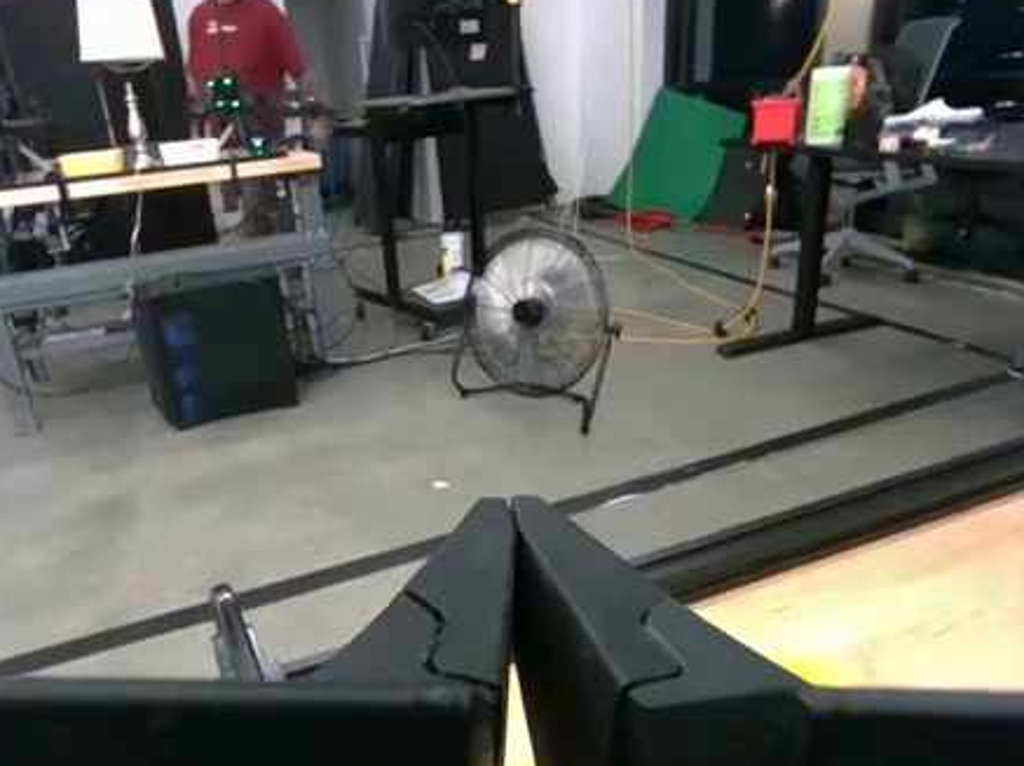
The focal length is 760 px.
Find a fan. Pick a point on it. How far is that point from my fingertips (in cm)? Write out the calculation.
Where the fingertips would meet: at (503, 532), depth ≈ 11.0 cm
Fan: at (537, 329), depth ≈ 232.9 cm
Ahead = object depth − fingertip depth = 232.9 − 11.0 = 221.9 cm
Right of the fingertips ≈ 31.0 cm
Down from the fingertips ≈ -23.5 cm
Distance = √(ahead² + right² + down²) = √(221.9² + 31.0² + (-23.5)²) = 225.3 cm
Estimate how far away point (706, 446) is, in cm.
214.5
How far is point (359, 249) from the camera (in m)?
3.618
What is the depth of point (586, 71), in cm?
455.0
